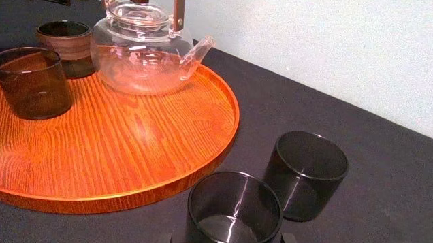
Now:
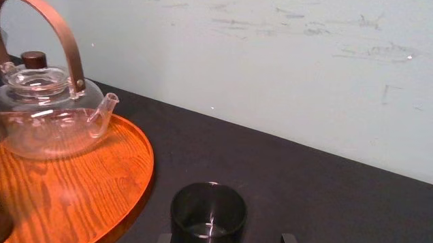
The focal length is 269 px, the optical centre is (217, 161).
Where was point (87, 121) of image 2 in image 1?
[180, 62]
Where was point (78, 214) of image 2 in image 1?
[172, 147]
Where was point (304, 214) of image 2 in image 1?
[386, 182]
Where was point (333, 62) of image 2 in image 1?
out of view
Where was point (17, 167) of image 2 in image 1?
[111, 98]
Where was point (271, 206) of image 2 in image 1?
[352, 169]
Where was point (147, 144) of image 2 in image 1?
[230, 94]
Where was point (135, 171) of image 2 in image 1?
[219, 117]
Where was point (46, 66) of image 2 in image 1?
[148, 2]
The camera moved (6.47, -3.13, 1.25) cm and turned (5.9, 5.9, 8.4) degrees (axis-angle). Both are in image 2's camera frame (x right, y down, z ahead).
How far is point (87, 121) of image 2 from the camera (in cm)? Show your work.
Match in image 1: (180, 62)
Lens distortion: small
With the camera's turn undone = (180, 62) rotated by (-5.9, -5.9, -8.4) degrees = (141, 99)
Disparity in x = 141 - 87 = 54 px
Pixels from centre = 141 - 217 = -76 px
Depth = (focal length * move right - pixels from centre * move ahead) / disparity = (269 * 6.47 - (-76) * 1.25) / 54 = (1740.43 - (-95)) / 54 = 1835.43 / 54 = 34.0 cm
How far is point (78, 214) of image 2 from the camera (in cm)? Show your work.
Match in image 1: (172, 147)
Lens distortion: small
With the camera's turn undone = (172, 147) rotated by (-5.9, -5.9, -8.4) degrees = (143, 184)
Disparity in x = 143 - 78 = 65 px
Pixels from centre = 143 - 217 = -74 px
Depth = (focal length * move right - pixels from centre * move ahead) / disparity = (269 * 6.47 - (-74) * 1.25) / 65 = (1740.43 - (-92.5)) / 65 = 1832.93 / 65 = 28.2 cm
